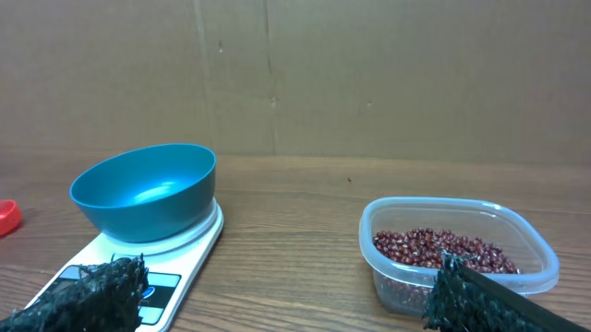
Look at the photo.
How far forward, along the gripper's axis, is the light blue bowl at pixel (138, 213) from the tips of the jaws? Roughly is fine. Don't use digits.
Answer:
eighteen centimetres
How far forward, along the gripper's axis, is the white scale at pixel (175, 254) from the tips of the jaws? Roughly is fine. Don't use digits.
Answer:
twenty centimetres
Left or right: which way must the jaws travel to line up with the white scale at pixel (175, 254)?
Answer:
left
